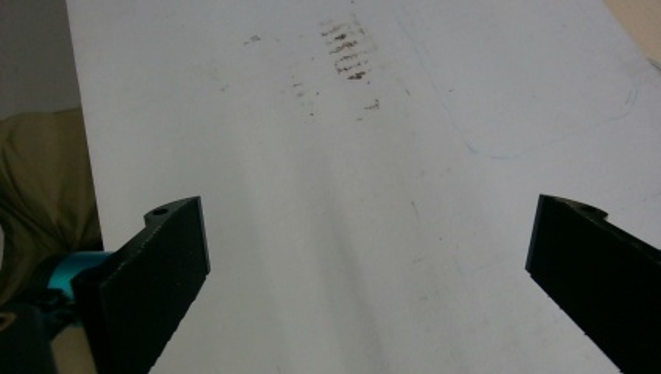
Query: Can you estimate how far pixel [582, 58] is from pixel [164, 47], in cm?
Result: 38.8 centimetres
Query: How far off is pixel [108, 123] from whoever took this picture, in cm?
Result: 28.7 centimetres
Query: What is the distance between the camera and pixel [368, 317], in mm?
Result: 242 millimetres
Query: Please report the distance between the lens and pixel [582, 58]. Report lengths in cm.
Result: 31.3 centimetres
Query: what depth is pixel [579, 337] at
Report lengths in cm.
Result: 23.9 centimetres
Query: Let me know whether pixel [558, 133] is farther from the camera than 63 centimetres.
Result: Nope
